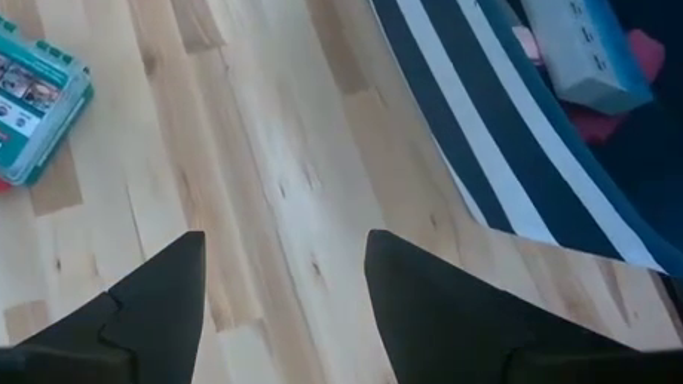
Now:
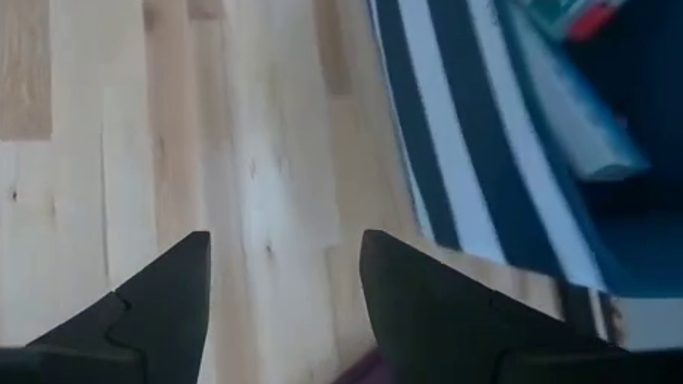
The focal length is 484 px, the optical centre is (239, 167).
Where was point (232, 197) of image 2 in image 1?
[266, 221]
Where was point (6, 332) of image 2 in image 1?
out of view
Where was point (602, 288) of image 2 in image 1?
[661, 269]
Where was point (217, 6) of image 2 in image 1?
[213, 34]
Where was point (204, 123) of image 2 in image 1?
[223, 153]
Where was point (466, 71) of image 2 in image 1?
[467, 50]
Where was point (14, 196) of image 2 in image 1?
[58, 265]
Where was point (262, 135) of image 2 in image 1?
[283, 152]
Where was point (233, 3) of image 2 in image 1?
[227, 27]
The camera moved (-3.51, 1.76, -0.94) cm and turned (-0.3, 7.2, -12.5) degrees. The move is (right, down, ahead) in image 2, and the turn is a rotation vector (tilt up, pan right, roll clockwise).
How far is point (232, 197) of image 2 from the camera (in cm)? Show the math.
Match in image 1: (266, 221)
Lens distortion: small
Corrected for the turn = (266, 221) rotated by (0.3, -7.2, 12.5) degrees = (193, 217)
Parallax in x = 193 − 232 = -39 px
Pixels from centre = 193 − 239 = -46 px
Depth = (focal length × move right − pixels from centre × move ahead) ÷ parallax = (484 × (-3.51) − (-46) × (-0.94)) ÷ (-39) = (-1698.84 − 43.24) ÷ (-39) = -1742.08 ÷ (-39) = 44.7 cm
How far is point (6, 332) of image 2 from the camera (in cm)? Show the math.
Match in image 1: out of view, so can't triangulate
Depth by eye ≈ 40.2 cm
